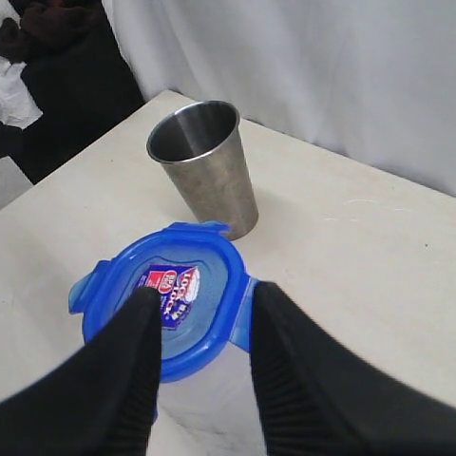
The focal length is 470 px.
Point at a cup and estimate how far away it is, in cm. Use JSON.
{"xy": [197, 146], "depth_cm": 47.7}
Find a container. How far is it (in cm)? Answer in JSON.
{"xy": [186, 260], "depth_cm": 24.1}
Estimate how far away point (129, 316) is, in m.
0.096
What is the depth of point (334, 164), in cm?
51.6
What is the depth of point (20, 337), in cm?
49.8
